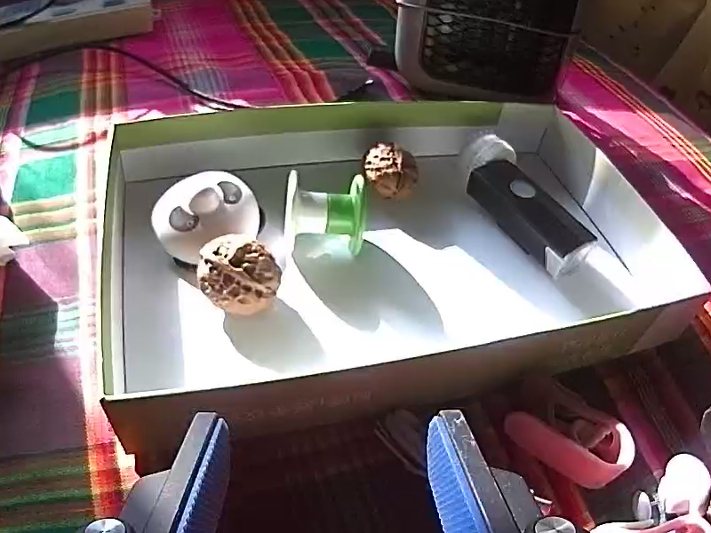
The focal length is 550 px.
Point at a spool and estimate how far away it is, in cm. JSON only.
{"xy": [324, 213], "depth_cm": 21.6}
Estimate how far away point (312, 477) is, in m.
0.167
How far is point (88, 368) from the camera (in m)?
0.184
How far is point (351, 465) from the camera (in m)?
0.171
